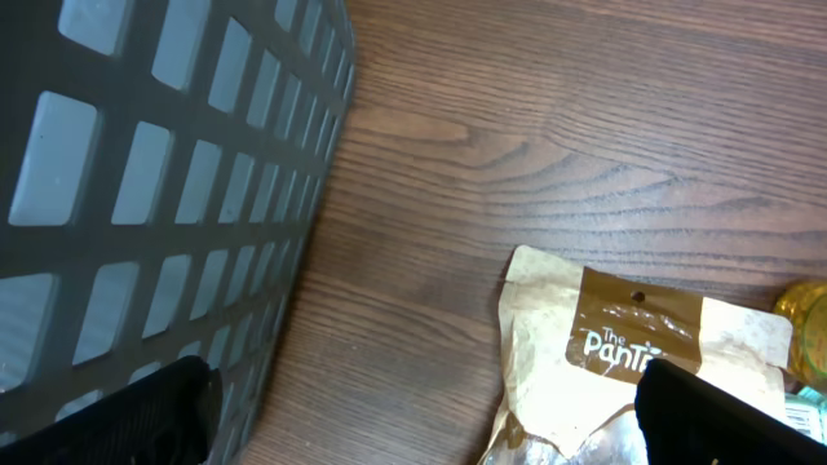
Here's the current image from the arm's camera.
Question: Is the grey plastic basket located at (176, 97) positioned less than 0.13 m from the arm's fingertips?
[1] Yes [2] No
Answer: 1

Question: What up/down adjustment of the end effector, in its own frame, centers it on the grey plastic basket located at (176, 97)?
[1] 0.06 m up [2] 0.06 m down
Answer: 1

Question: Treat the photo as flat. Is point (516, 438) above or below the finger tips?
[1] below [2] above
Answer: 1

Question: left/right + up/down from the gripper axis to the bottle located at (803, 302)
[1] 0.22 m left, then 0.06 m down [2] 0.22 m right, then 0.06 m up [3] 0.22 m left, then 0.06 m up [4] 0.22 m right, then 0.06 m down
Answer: 4

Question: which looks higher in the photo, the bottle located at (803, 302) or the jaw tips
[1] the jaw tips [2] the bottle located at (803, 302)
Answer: 2

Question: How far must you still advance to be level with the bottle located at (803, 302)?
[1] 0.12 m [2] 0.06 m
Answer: 1

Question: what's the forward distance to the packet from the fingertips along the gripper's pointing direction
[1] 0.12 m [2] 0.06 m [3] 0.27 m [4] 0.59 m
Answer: 1

